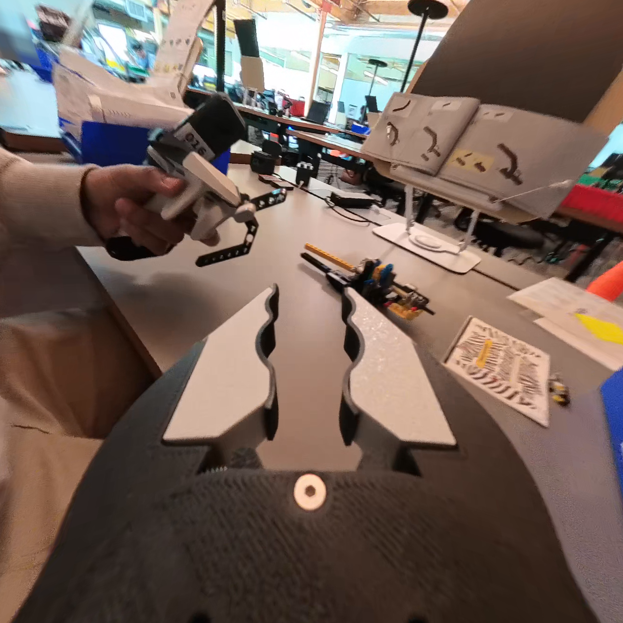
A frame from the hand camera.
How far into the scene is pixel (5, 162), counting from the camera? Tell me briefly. Pixel (5, 162) sits about 228 mm away.
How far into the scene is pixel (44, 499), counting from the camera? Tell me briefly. Pixel (44, 499) sits about 168 mm away.
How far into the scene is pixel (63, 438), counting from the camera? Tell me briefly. Pixel (63, 438) sits about 211 mm away.
